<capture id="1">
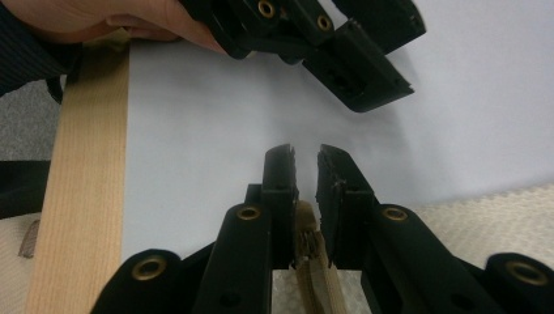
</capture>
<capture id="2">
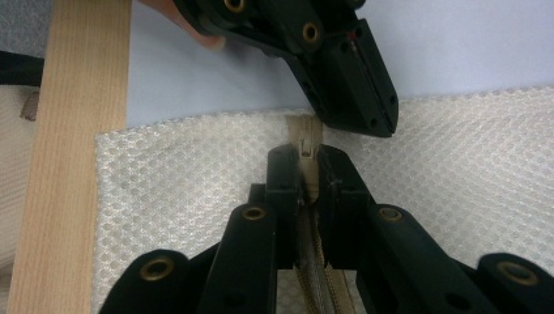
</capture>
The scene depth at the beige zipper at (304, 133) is 10.3 centimetres.
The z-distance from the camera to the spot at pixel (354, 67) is 8.2 centimetres.
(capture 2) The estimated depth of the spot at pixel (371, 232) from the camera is 6.4 centimetres.
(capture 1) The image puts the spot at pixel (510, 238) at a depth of 11.9 centimetres.
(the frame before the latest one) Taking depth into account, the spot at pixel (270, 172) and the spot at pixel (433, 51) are 14.5 centimetres apart.
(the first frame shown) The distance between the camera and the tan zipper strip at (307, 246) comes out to 9.4 centimetres.
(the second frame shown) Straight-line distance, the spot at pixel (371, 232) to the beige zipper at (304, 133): 4.8 centimetres.
